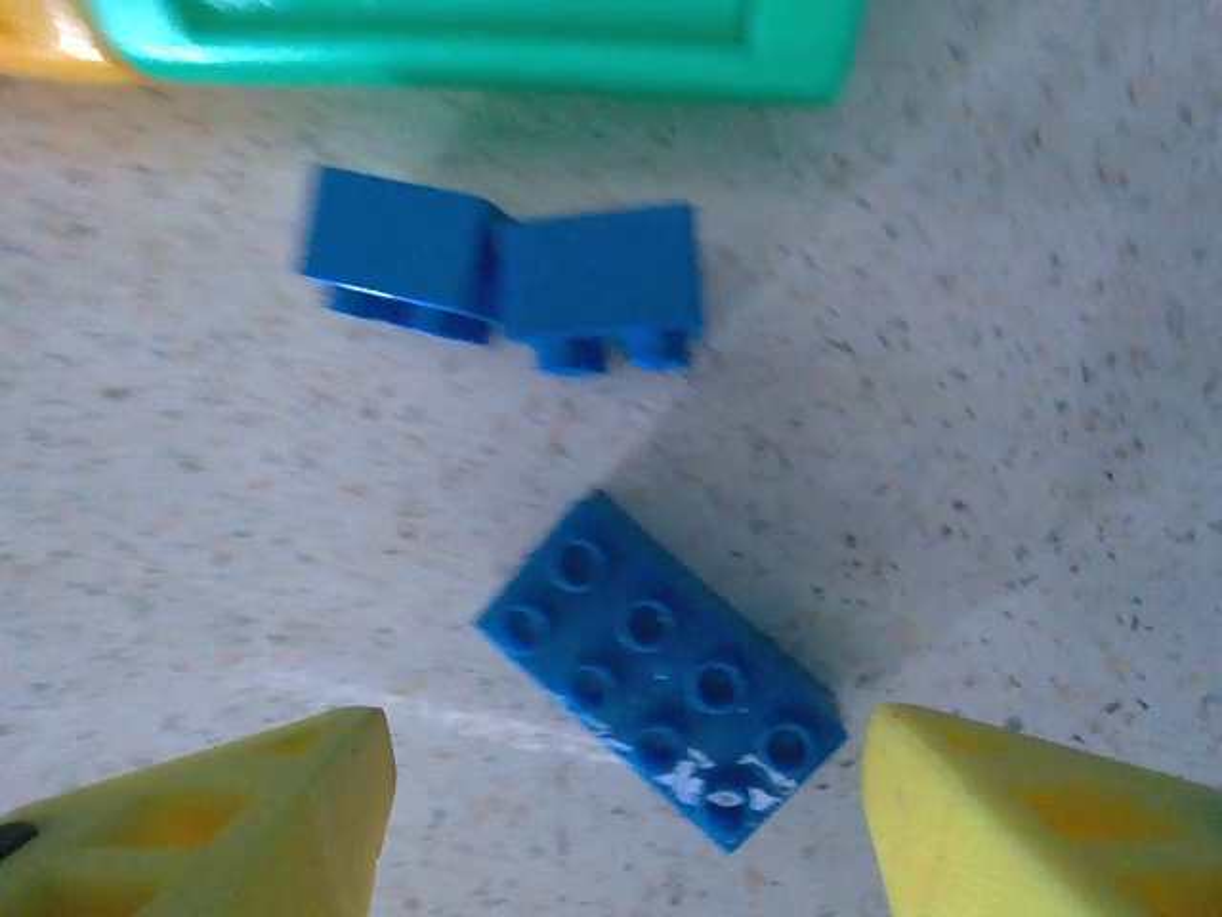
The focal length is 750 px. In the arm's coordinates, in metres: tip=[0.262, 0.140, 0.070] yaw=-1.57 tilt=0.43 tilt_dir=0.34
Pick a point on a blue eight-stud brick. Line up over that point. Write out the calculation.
Blue eight-stud brick: pixel (659, 669)
Where the gripper would land: (658, 650)
Error right in the image ≈ 0.000 m
Error up in the image ≈ -0.003 m
Image right, in the arm's axes = (cos(yaw), sin(yaw)) = (cos(-1.57), sin(-1.57)) = (0.001, -1.000)
Image up, in the arm's axes = (-sin(yaw), cos(yaw)) = (1.000, 0.001)
Move = error right * image right + error up * image up = 0.000 * (0.001, -1.000) + (-0.003) * (1.000, 0.001) = (-0.003, 0.000) m
New position = tip + move = (0.262, 0.140) + (-0.003, 0.000) = (0.259, 0.140) m
Length of the move = sqrt((-0.003)^2 + 0.000^2) = 0.003 m
Lined up to begin with (within 0.02 m)? 0.003 < 0.02, so yes
